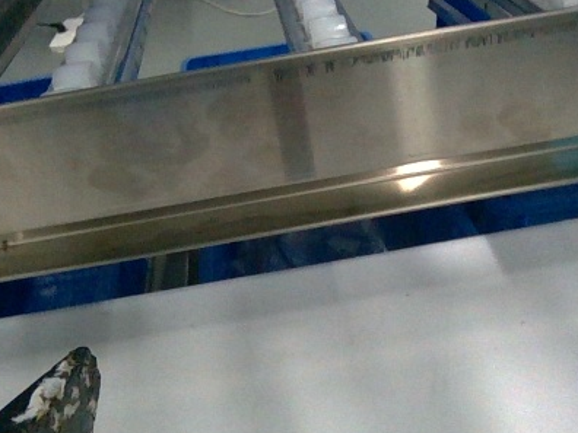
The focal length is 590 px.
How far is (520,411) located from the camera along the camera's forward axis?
315 mm

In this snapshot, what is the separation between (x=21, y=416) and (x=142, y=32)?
1.433 ft

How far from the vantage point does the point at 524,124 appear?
28.9cm

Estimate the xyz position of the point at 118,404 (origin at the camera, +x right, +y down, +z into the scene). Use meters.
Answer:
(-0.100, 0.110, 0.342)

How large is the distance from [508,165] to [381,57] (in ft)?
0.322

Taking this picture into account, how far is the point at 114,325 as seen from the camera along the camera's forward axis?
38.1 cm

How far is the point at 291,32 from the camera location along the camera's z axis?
40.4cm

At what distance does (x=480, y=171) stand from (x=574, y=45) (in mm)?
73

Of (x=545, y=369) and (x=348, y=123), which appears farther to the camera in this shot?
(x=545, y=369)

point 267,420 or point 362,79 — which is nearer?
point 362,79

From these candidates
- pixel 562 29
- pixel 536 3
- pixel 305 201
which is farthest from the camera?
pixel 536 3

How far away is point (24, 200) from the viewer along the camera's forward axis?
277 millimetres

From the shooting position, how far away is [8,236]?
290mm

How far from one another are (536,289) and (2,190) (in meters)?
0.308

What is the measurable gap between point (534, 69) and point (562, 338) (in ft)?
0.542

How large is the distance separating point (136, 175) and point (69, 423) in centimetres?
20.1

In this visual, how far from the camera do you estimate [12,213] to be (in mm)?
281

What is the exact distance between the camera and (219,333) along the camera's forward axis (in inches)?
14.52

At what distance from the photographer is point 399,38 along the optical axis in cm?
24.2

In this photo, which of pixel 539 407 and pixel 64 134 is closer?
pixel 64 134

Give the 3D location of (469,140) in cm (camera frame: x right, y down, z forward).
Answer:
(8.9, -3.8, 29.1)

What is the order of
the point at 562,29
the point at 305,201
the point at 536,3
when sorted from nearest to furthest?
the point at 562,29 < the point at 305,201 < the point at 536,3

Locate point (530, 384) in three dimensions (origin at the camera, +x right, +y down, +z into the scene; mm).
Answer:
(135, 94, 325)
